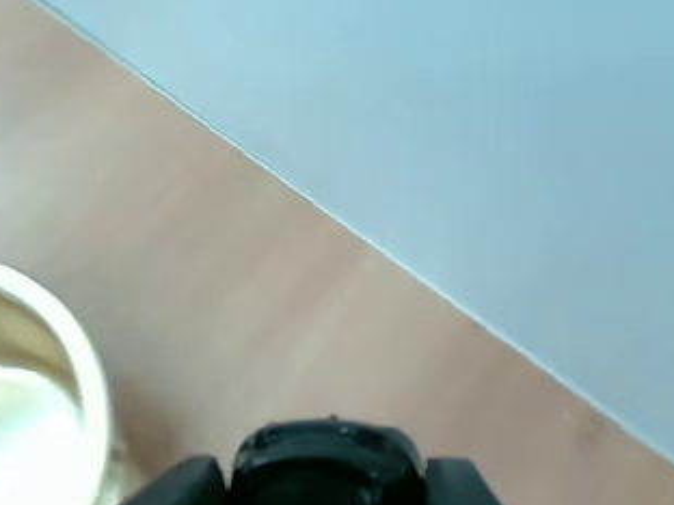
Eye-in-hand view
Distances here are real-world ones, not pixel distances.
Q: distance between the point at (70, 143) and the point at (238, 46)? About 14.3 cm.
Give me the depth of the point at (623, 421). About 35.4 cm.
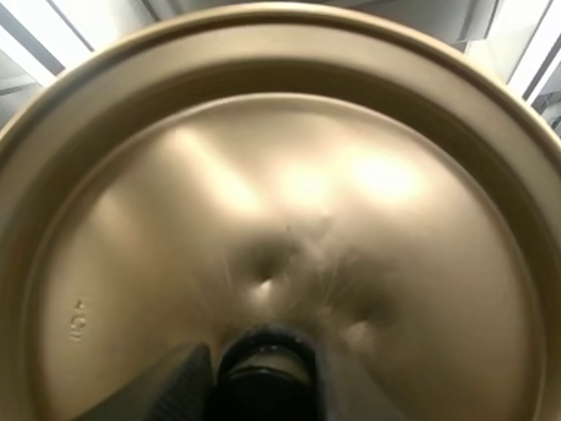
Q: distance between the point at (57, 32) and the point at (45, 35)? About 3.6 cm.
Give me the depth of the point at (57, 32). About 184.1 cm.
